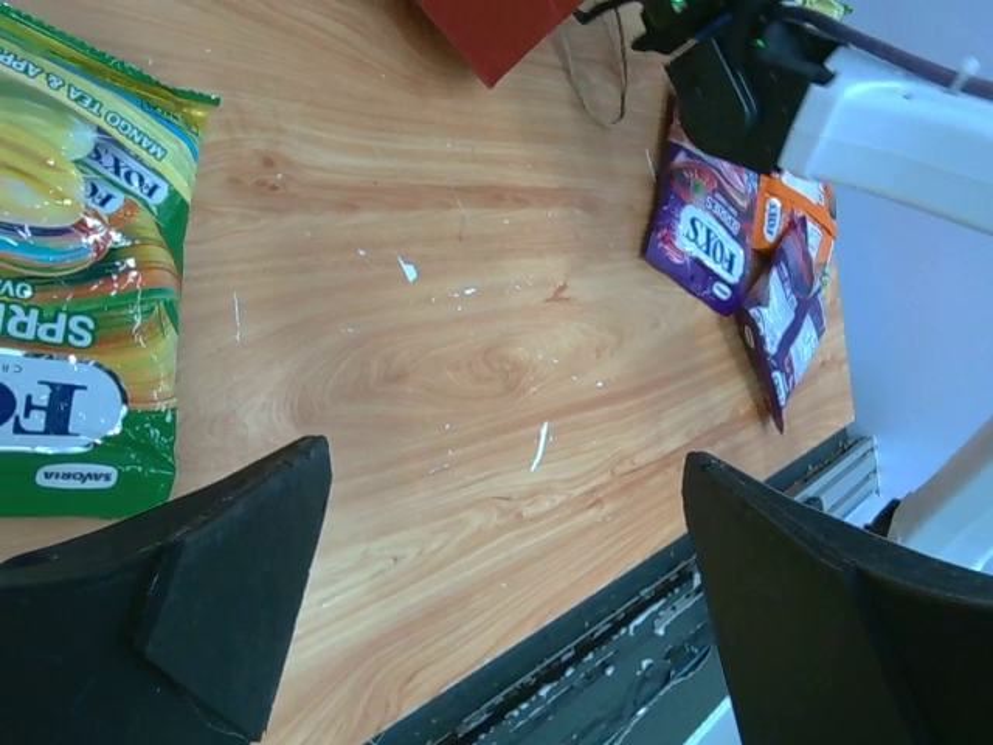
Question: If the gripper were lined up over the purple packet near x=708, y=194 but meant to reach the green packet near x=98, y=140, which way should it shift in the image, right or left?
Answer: Left.

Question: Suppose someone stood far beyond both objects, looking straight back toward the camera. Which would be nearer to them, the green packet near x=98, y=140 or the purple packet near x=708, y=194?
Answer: The purple packet.

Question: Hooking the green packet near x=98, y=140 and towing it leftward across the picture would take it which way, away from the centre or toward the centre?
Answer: Away from the centre.

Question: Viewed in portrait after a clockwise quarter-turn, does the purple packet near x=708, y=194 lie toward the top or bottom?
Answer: Bottom.

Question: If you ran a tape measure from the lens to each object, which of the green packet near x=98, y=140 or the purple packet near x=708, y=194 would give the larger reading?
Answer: The purple packet.

